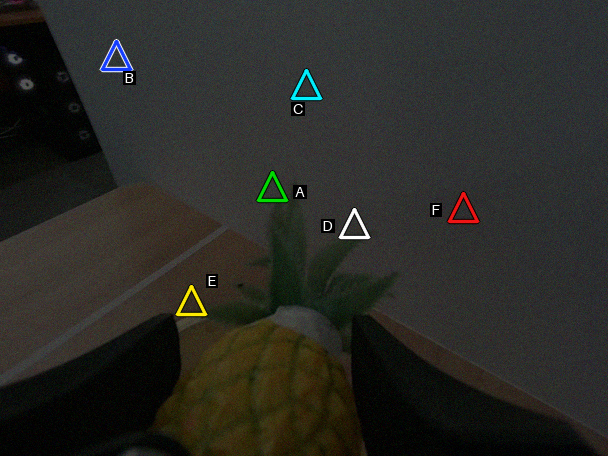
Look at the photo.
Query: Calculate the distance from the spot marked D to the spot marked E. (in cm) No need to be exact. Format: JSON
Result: {"answer_cm": 22}
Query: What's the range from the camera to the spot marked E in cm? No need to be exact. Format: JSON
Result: {"answer_cm": 45}
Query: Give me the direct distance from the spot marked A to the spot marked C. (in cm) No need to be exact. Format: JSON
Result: {"answer_cm": 14}
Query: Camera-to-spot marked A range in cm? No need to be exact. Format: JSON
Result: {"answer_cm": 45}
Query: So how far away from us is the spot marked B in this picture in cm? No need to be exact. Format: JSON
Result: {"answer_cm": 50}
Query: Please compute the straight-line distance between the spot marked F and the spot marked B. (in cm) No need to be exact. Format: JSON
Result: {"answer_cm": 49}
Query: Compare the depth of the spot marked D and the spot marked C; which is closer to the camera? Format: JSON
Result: {"answer": "spot marked C"}
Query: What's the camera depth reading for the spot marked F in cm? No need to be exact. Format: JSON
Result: {"answer_cm": 31}
